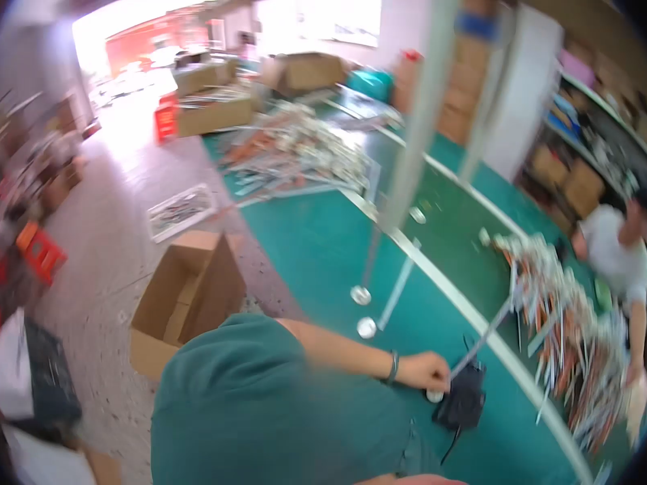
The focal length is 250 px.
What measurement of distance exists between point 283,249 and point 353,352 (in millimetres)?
341

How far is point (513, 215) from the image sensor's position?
742 millimetres

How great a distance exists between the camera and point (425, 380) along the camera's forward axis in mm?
368

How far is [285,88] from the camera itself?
51.35 inches

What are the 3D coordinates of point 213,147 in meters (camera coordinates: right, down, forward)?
(-0.477, -0.417, 0.954)

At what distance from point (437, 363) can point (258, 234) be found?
53.6 centimetres

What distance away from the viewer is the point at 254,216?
0.704 m

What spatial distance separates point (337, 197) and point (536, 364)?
2.442 feet

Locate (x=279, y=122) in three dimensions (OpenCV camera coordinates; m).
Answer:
(-0.164, -0.448, 0.844)

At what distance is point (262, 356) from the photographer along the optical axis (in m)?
0.202

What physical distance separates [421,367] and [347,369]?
130mm

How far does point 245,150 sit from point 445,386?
91.8 centimetres

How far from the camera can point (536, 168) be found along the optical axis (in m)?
1.123

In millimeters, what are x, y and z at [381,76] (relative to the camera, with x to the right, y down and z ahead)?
(607, -1695, 2075)

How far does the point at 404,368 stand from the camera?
0.363m

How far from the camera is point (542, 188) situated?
1.209 m

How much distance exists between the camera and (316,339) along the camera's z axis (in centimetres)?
35.6
